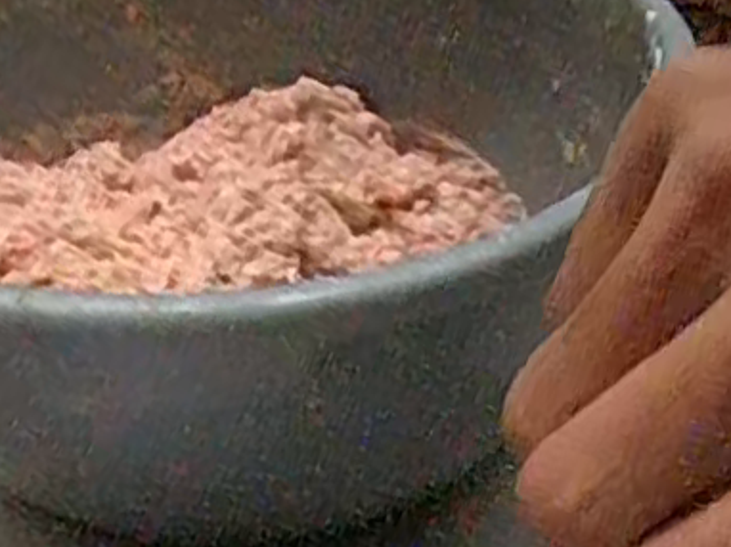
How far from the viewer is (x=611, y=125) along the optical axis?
0.510 metres

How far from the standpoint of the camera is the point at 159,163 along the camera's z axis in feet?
1.836

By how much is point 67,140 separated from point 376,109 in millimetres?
166

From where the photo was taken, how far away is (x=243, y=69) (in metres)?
0.624

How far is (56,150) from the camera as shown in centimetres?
59.8

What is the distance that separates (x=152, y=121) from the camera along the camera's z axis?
2.020 ft

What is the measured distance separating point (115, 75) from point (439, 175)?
181 millimetres

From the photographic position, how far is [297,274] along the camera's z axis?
1.573 ft

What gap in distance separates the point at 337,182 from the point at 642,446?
42.9 centimetres

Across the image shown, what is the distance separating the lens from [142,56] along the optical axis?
60.2cm

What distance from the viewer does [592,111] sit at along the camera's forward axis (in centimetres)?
51.7

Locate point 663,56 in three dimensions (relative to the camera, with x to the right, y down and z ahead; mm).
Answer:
(123, -90, 450)

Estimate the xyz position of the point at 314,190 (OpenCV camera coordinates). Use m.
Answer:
(-0.024, -0.040, 0.534)

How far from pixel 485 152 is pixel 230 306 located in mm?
314

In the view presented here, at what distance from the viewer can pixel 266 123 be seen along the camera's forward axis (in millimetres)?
577

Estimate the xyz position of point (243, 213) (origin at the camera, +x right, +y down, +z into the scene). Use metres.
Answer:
(-0.053, -0.026, 0.491)

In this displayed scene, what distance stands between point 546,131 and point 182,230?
18.6 centimetres

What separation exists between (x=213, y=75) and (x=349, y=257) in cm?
17.1
